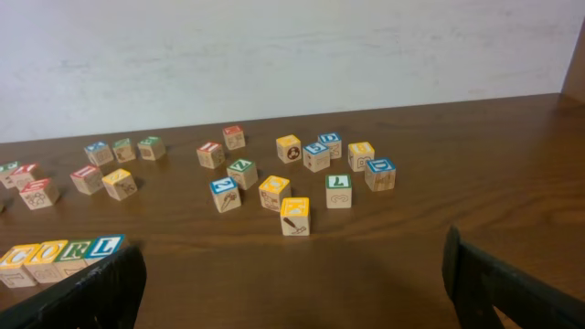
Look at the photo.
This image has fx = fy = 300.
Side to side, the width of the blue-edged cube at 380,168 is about 38 mm.
